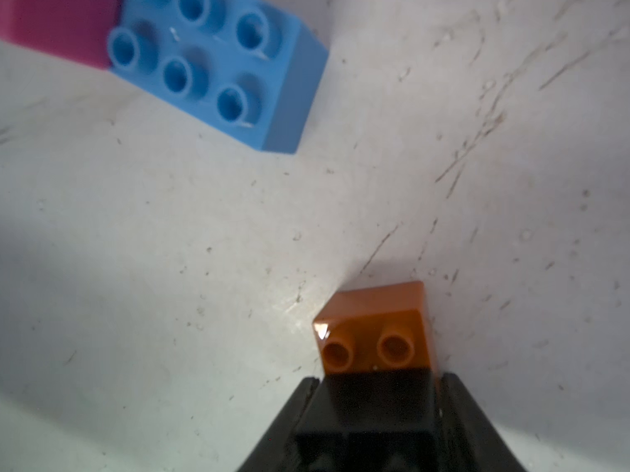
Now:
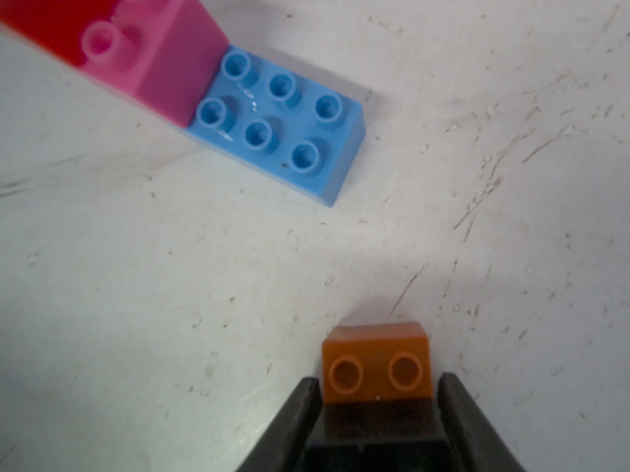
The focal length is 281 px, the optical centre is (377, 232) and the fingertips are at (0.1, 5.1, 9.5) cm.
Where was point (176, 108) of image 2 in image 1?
[86, 50]
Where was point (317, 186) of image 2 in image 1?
[255, 139]
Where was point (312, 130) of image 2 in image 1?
[243, 63]
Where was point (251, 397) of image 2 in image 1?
[238, 335]
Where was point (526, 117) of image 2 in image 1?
[557, 14]
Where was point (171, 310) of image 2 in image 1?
[159, 256]
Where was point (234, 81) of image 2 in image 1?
[141, 1]
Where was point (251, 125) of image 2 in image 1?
[168, 63]
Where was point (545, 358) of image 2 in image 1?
[529, 330]
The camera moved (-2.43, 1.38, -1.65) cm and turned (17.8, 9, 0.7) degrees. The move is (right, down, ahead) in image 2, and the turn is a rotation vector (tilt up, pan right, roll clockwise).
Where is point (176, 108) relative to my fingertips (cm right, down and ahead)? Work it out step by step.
Match in image 1: (86, 50)
Lens distortion: small
Corrected for the turn = (86, 50) rotated by (-17.8, -9, -0.7) degrees = (32, 139)
Shift in x = 32 - 176 = -144 px
Pixels from centre = 32 - 377 = -345 px
Depth = (focal length * move right - pixels from centre * move ahead) / shift = (281 * (-2.43) - (-345) * (-1.65)) / (-144) = (-682.83 - 569.25) / (-144) = -1252.08 / (-144) = 8.7 cm
Right of the camera ~ -6.2 cm
Down from the camera ~ -3.6 cm
From the fingertips = (right, down, depth) - fingertips = (-6.2, -3.6, 8.7) - (0.1, 5.1, 9.5) = (-6.3, -8.7, -0.8) cm
If I closed now, would that point be between the fingertips? no
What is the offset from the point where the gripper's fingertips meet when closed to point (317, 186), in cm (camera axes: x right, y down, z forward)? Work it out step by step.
Match in image 1: (255, 139)
Lens distortion: small
Corrected for the turn = (255, 139) rotated by (-17.8, -9, -0.7) degrees = (206, 228)
Shift in x = 206 - 317 = -111 px
Pixels from centre = 206 - 377 = -171 px
Depth = (focal length * move right - pixels from centre * move ahead) / shift = (281 * (-2.43) - (-171) * (-1.65)) / (-111) = (-682.83 - 282.15) / (-111) = -964.98 / (-111) = 8.7 cm
Right of the camera = (x - centre x) * depth / focal length = (317 - 377) * 8.7 / 281 = -1.9 cm
Down from the camera = (y - centre y) * depth / focal length = (186 - 232) * 8.7 / 281 = -1.4 cm
From the fingertips = (right, down, depth) - fingertips = (-1.9, -1.4, 8.7) - (0.1, 5.1, 9.5) = (-2.0, -6.5, -0.8) cm
If I closed now, would that point be between the fingertips? no
